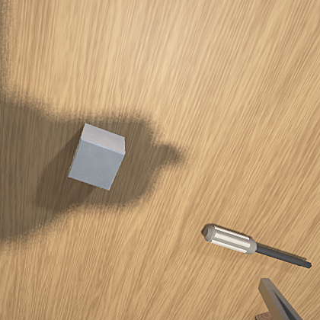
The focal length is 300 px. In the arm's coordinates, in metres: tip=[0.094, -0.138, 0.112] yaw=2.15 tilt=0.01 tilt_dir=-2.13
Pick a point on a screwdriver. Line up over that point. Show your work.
Screwdriver: at (246, 245)
Where the gripper would land: (121, 155)
Offset right in the image ≈ 0.109 m
Offset up in the image ≈ -0.098 m
Image right, in the arm's axes = (cos(yaw), sin(yaw)) = (cos(2.15), sin(2.15)) = (-0.547, 0.837)
Image up, in the arm's axes = (-sin(yaw), cos(yaw)) = (-0.837, -0.547)
Move = offset right × image right + offset up × image up = 0.109 × (-0.547, 0.837) + (-0.098) × (-0.837, -0.547) = (0.022, 0.145) m
New position = tip + move = (0.094, -0.138) + (0.022, 0.145) = (0.116, 0.007) m
Length of the move = √(0.022² + 0.145²) = 0.147 m
Lined up before the move (within 0.02 m)? 0.147 ≥ 0.02, so no
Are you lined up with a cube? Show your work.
Cube: at (97, 157)
Where the gripper would land: (121, 155)
Offset right in the image ≈ -0.016 m
Offset up in the image ≈ 0.000 m
Image right, in the arm's axes = (cos(yaw), sin(yaw)) = (cos(2.15), sin(2.15)) = (-0.547, 0.837)
Image up, in the arm's axes = (-sin(yaw), cos(yaw)) = (-0.837, -0.547)
Move = offset right × image right + offset up × image up = -0.016 × (-0.547, 0.837) + 0.000 × (-0.837, -0.547) = (0.009, -0.013) m
New position = tip + move = (0.094, -0.138) + (0.009, -0.013) = (0.103, -0.151) m
Length of the move = √(0.009² + (-0.013)²) = 0.016 m
Lined up (within 0.02 m)? 0.016 < 0.02, so yes
